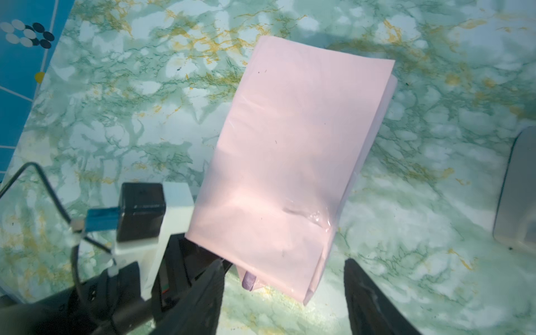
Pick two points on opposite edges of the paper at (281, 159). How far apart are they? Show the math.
True size: about 13.0 cm
Edge pixels: (219, 135), (349, 186)
Apparent size = sqrt((349 - 219)^2 + (186 - 135)^2) = 140 px
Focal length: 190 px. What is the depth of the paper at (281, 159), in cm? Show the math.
Distance = focal length * true size / apparent size = 190 * 13.0 / 140 = 17.6 cm
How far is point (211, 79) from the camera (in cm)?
29.1
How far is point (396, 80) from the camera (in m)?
0.165
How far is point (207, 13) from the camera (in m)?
0.307
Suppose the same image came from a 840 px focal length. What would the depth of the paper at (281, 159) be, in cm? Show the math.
Distance = focal length * true size / apparent size = 840 * 13.0 / 140 = 78.0 cm
